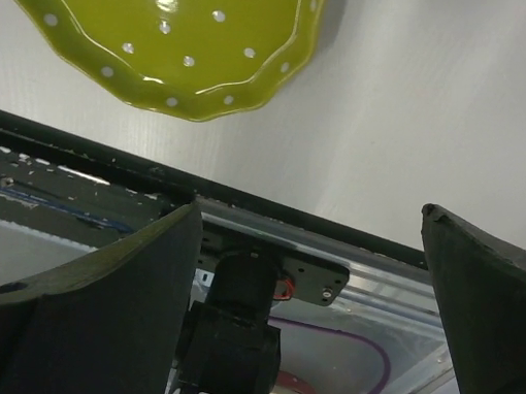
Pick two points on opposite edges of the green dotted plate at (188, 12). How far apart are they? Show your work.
Actual size ≈ 18.0 cm
Edge pixels: (31, 18), (319, 18)
Apparent size = 319 − 31 = 288 px
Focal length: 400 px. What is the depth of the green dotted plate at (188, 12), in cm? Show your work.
Depth = focal length × actual size ÷ apparent size = 400 × 18.0 ÷ 288 = 25.0 cm
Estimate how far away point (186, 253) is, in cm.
13.2
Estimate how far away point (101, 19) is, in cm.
25.8
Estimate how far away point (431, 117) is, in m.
0.286
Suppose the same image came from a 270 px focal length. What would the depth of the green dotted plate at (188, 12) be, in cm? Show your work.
Depth = focal length × actual size ÷ apparent size = 270 × 18.0 ÷ 288 = 16.9 cm
